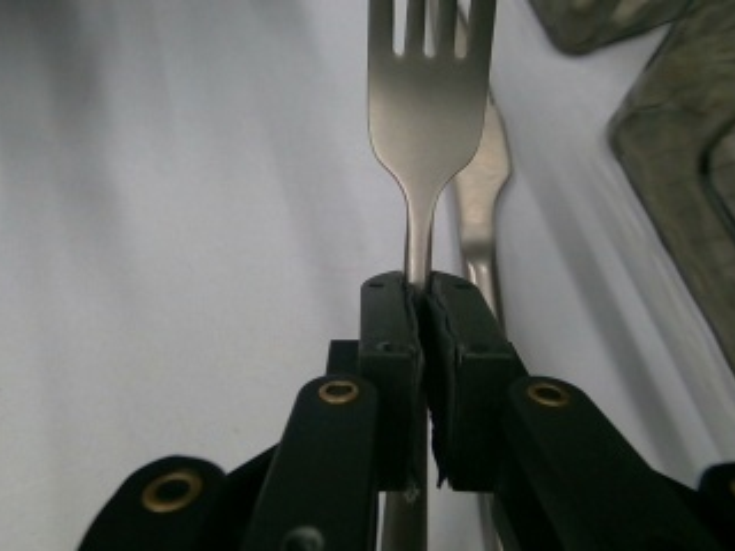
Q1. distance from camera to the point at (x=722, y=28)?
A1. 4.4 inches

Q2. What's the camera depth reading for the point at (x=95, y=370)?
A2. 6.3 inches

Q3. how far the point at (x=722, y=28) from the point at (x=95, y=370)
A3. 7.7 inches

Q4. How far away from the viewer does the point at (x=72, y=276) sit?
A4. 6.8 inches

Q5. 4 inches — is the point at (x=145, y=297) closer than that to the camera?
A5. no

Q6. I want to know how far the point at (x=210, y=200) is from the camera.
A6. 6.9 inches

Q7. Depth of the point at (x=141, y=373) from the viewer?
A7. 6.3 inches

